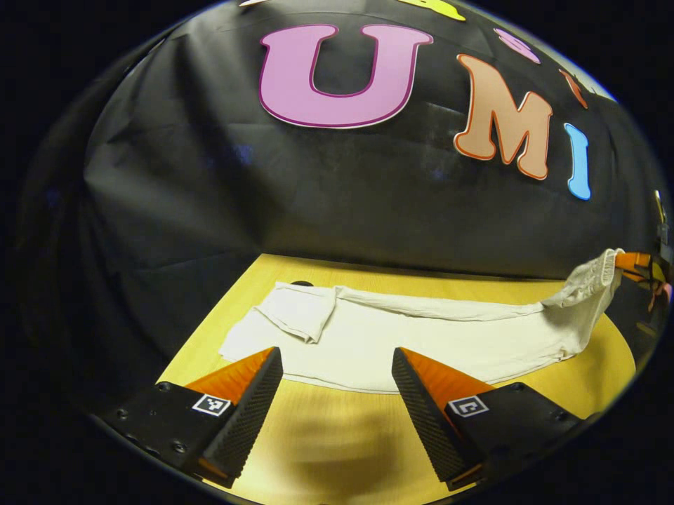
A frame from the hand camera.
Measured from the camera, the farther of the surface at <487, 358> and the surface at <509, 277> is the surface at <509, 277>.
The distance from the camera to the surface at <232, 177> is 16.0 inches.
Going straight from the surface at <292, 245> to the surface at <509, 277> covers 24.6 inches.
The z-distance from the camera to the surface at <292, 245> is 20.1 inches.
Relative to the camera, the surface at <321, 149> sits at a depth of 14.5 inches.
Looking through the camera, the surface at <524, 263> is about 18.8 inches away.
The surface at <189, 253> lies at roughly 17.7 inches from the camera.
